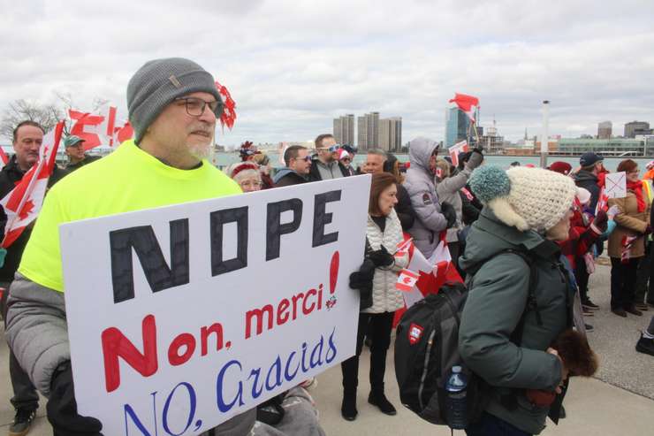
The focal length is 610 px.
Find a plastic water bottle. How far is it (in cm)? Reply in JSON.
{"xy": [456, 399], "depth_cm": 186.6}
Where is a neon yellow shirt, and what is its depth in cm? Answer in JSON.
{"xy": [112, 197], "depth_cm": 151.1}
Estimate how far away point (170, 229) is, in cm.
138.9
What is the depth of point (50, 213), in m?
1.479
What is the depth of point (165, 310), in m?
1.399
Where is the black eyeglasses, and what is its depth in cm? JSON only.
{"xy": [199, 105], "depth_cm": 162.7}
